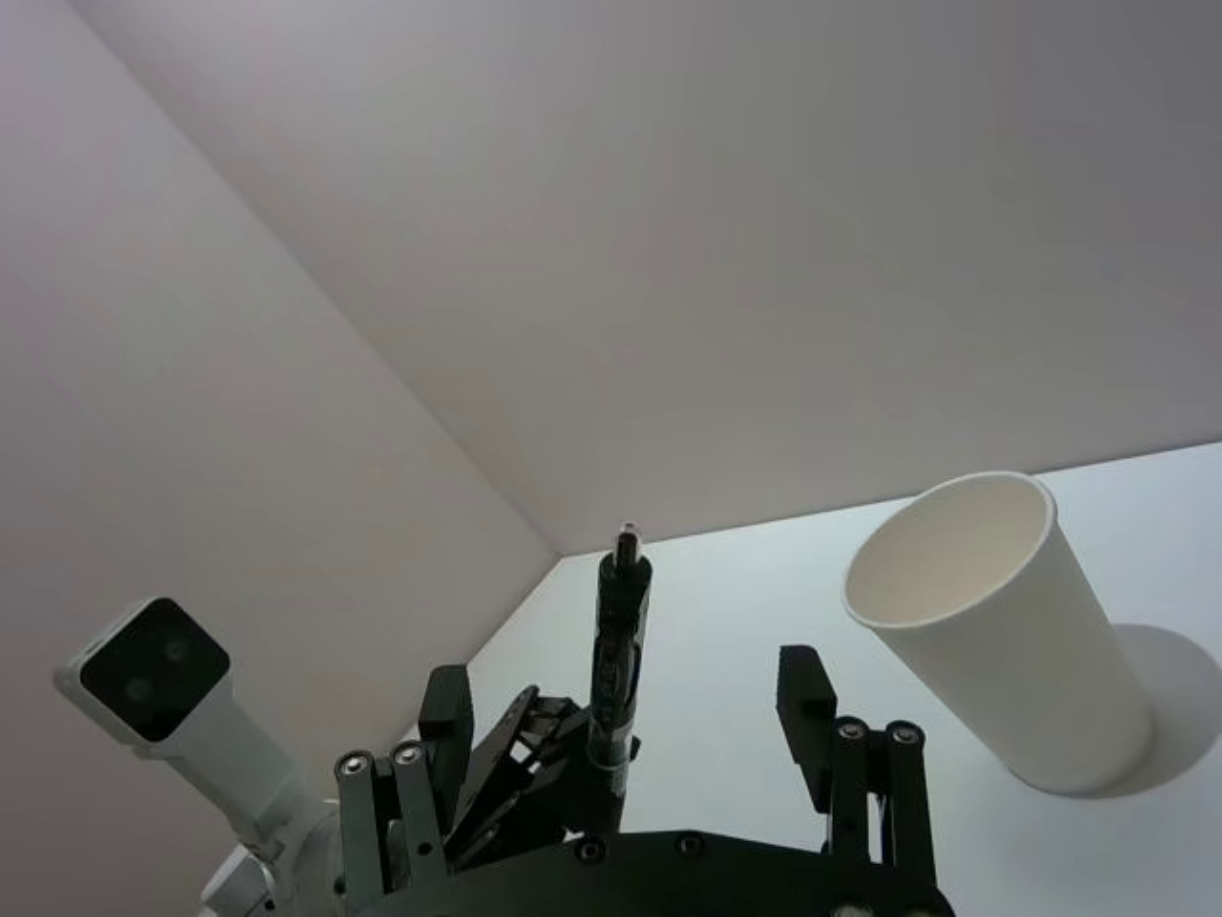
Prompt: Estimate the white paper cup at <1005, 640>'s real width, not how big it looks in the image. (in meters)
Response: About 0.071 meters.

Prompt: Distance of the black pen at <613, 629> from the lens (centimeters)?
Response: About 16.6 centimeters.

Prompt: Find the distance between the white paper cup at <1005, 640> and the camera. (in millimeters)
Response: About 266 millimeters.

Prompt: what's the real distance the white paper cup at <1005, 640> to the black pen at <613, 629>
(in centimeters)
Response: About 17.5 centimeters.

